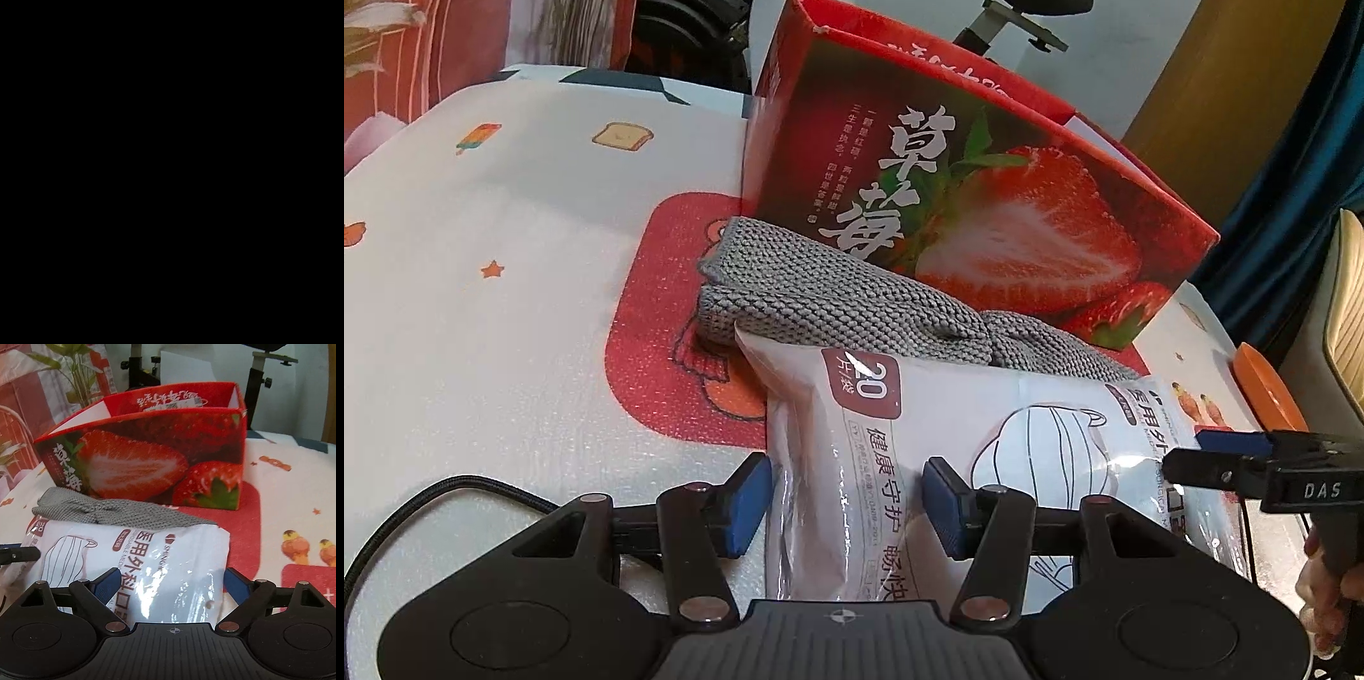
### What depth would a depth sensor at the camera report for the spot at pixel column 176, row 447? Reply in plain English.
The depth of the spot at pixel column 176, row 447 is 0.19 metres.

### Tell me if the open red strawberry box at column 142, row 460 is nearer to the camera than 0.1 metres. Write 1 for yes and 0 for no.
0

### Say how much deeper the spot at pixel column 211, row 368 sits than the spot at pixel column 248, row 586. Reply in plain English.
Depth-wise, the spot at pixel column 211, row 368 exceeds the spot at pixel column 248, row 586 by 0.75 metres.

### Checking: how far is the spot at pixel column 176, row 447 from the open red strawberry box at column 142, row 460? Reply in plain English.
As the crow flies, the spot at pixel column 176, row 447 to the open red strawberry box at column 142, row 460 is 0.05 metres.

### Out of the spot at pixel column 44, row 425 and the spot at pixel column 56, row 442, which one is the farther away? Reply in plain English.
Measured from the camera, the farther of the spot at pixel column 44, row 425 and the spot at pixel column 56, row 442 is the spot at pixel column 44, row 425.

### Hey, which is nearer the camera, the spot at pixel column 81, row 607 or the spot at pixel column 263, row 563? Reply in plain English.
Of the spot at pixel column 263, row 563 and the spot at pixel column 81, row 607, the one nearer the lens is the spot at pixel column 81, row 607.

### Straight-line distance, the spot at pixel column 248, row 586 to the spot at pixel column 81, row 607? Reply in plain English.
The 3D distance between the spot at pixel column 248, row 586 and the spot at pixel column 81, row 607 comes to 0.09 metres.

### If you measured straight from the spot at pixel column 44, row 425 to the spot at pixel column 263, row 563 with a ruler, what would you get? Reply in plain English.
Measured point to point, the spot at pixel column 44, row 425 and the spot at pixel column 263, row 563 are 0.72 metres apart.

